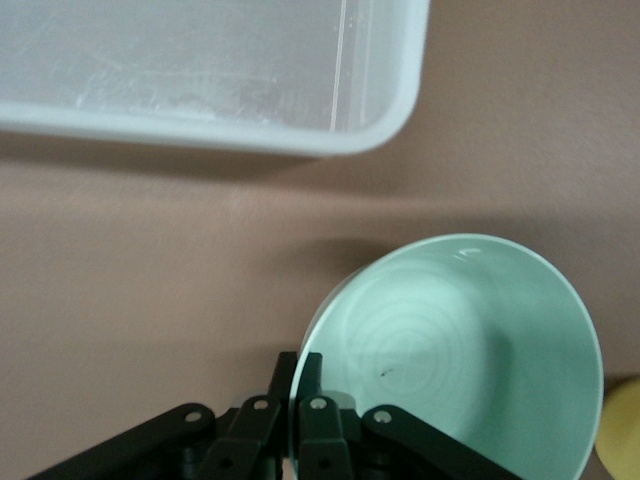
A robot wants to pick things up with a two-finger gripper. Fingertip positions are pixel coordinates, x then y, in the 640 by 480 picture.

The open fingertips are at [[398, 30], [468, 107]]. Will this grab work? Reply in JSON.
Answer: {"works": false, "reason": "slips"}

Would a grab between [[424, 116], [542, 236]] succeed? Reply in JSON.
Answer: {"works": false, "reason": "finger_hits_object"}

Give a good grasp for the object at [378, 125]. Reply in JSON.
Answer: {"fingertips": [[340, 86], [410, 162]]}

